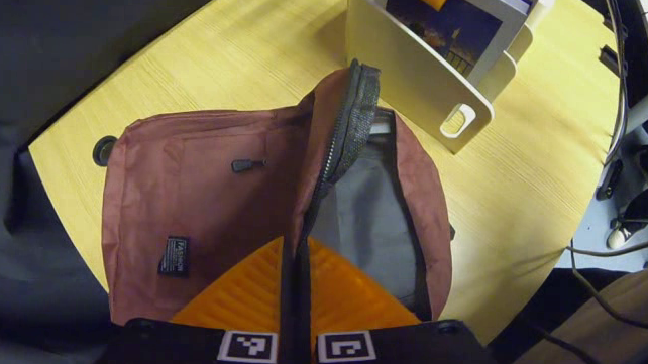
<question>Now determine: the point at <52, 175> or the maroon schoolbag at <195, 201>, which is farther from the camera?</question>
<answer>point at <52, 175></answer>
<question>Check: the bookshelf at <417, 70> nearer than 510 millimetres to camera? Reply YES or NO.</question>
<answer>YES</answer>
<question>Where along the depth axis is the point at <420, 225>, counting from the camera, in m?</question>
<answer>0.367</answer>
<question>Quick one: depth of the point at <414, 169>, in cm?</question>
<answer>38.9</answer>
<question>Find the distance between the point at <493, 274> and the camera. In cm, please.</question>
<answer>40.4</answer>
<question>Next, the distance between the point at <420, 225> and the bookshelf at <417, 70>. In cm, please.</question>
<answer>20.6</answer>
